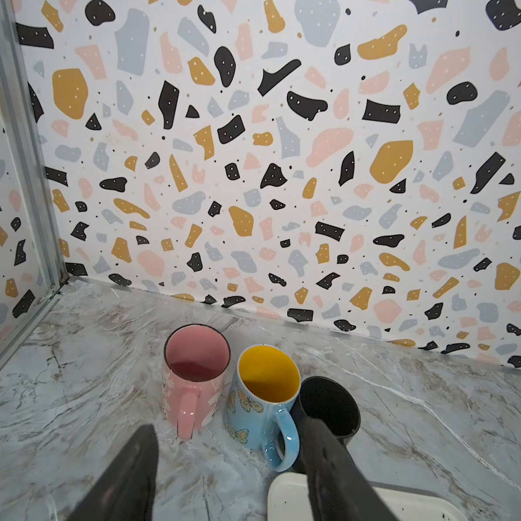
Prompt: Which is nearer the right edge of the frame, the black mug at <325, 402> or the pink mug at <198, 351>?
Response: The black mug.

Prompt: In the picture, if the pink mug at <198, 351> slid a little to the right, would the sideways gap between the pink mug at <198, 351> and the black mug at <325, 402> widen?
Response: No.

